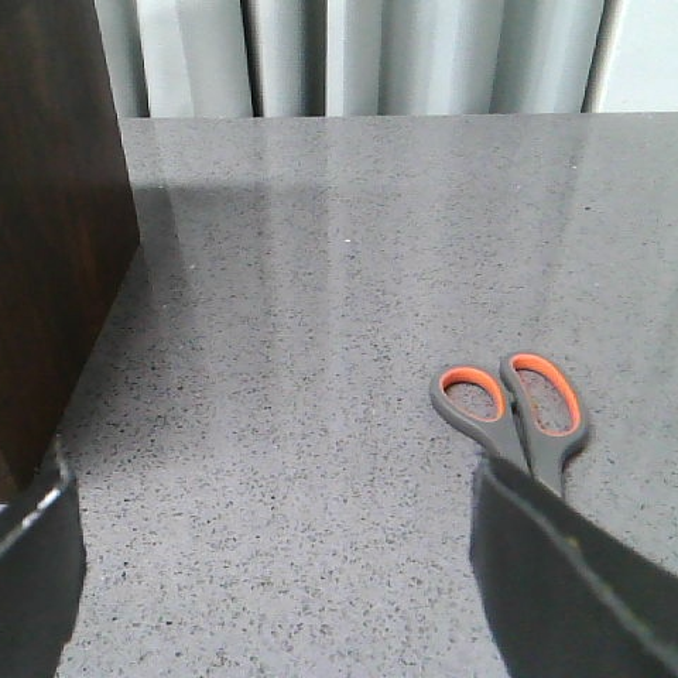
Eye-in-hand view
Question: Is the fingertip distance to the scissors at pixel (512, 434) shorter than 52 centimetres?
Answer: Yes

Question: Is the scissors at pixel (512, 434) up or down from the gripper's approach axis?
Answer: Down

